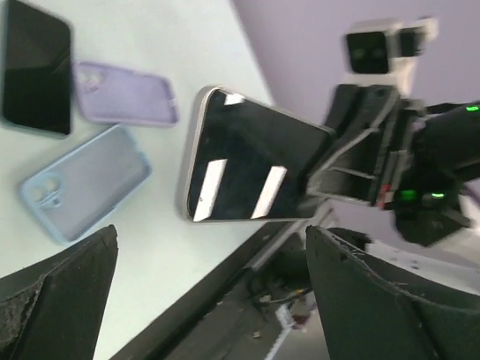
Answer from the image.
Query: When adding a border on one side to centre the phone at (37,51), which side is left without a border, right or left?
Result: right
Query: If the image were cropped to keep only x >= width / 2, would the phone be cut out?
Result: yes
